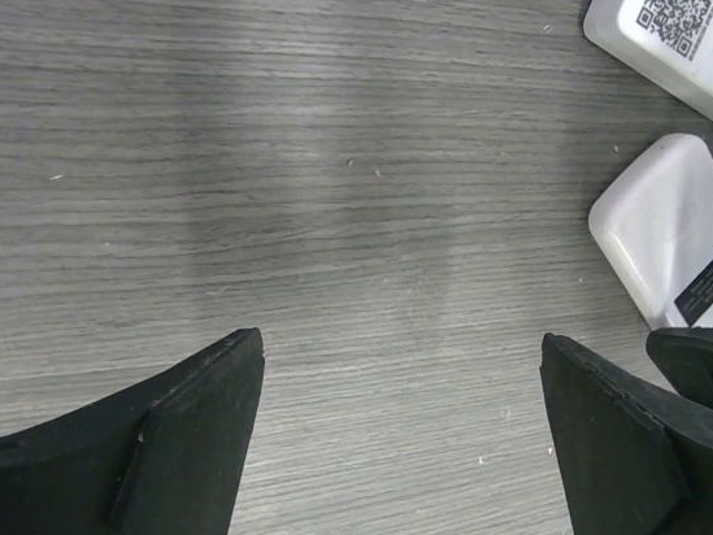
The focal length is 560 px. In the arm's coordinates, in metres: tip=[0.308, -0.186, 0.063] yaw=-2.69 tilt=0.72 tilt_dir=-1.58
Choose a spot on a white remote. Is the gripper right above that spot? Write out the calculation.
White remote: pixel (668, 230)
Spot straight below the gripper: (348, 298)
Gap right in the picture ≈ 0.121 m
Gap up in the picture ≈ 0.019 m
Picture right, in the arm's axes = (cos(yaw), sin(yaw)) = (cos(-2.69), sin(-2.69)) = (-0.900, -0.436)
Picture up, in the arm's axes = (-sin(yaw), cos(yaw)) = (0.436, -0.900)
Move = gap right × picture right + gap up × picture up = 0.121 × (-0.900, -0.436) + 0.019 × (0.436, -0.900) = (-0.101, -0.070) m
Goal = tip + move = (0.308, -0.186) + (-0.101, -0.070) = (0.207, -0.256) m
Length of the move = √((-0.101)² + (-0.070)²) = 0.123 m
Lined up (within 0.02 m)? 0.123 ≥ 0.02, so no
